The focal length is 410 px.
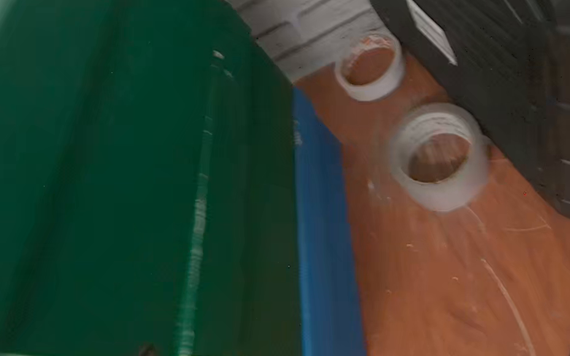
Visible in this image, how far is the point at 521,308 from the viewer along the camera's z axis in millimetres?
337

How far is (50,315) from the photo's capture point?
0.180m

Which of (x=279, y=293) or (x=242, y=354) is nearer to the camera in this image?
(x=242, y=354)

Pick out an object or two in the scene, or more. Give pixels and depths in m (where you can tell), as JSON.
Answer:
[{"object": "clear tape roll", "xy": [437, 157]}, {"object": "smaller white tape roll", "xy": [369, 67], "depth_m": 0.540}]

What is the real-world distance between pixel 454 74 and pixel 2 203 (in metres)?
0.328

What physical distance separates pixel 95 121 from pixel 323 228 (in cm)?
22.9

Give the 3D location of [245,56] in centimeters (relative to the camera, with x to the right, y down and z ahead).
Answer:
(-2.9, -9.5, 34.7)

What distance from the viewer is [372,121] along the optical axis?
50.2cm

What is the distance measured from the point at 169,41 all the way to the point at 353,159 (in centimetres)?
28.1

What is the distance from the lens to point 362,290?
1.408 ft

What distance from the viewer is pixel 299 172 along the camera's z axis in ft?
1.255

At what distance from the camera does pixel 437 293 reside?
38.4 centimetres

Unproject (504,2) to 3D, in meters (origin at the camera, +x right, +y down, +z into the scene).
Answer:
(0.109, -0.082, 0.182)

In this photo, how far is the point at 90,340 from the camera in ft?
0.621

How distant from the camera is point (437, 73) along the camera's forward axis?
1.387ft

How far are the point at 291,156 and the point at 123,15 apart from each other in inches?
6.97

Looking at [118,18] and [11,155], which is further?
[118,18]

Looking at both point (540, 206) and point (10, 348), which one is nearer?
point (10, 348)
